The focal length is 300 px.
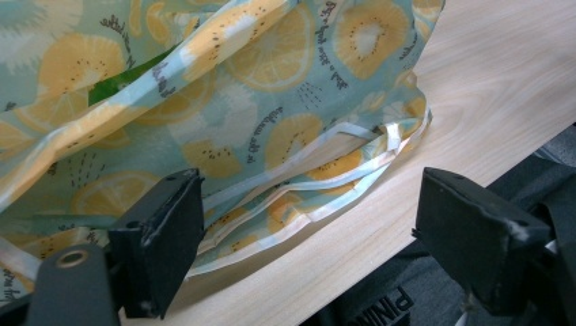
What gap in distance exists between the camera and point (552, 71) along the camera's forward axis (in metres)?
0.306

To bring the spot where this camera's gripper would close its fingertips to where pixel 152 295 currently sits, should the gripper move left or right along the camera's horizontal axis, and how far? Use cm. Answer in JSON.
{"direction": "left", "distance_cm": 4.0}

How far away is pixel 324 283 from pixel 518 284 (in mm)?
114

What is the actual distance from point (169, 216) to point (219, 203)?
9.7 cm

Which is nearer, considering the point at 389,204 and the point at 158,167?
the point at 158,167

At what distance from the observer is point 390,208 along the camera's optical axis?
0.642 ft

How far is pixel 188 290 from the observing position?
15.5 cm

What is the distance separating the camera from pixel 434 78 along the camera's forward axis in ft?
0.906

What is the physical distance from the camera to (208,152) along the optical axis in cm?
14.6

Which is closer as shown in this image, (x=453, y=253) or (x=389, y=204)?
(x=453, y=253)

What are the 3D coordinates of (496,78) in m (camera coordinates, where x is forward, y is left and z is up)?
(0.289, -0.206, 0.084)

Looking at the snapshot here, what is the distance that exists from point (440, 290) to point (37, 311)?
0.763 feet

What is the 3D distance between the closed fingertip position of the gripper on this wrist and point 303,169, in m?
0.083

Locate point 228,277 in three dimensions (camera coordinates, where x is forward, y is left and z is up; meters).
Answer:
(0.160, 0.032, -0.062)

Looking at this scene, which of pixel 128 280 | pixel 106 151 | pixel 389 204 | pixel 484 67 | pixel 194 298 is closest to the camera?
pixel 128 280

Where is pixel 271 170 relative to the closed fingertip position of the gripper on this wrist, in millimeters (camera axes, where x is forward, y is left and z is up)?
(64, 20, 3)

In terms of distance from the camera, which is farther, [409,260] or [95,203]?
[409,260]

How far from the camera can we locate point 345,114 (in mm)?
194

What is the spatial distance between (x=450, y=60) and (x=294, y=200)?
0.230m

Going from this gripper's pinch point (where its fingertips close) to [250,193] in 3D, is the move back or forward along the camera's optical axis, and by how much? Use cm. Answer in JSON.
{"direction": "forward", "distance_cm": 6.4}

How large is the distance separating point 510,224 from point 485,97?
0.851ft

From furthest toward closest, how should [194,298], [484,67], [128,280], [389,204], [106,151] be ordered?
[484,67], [389,204], [194,298], [106,151], [128,280]

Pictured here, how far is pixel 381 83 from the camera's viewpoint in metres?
0.198

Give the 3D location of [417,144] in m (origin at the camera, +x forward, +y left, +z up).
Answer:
(0.225, -0.099, 0.014)

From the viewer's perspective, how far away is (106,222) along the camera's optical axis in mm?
132

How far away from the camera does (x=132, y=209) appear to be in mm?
70

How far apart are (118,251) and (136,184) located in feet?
0.251
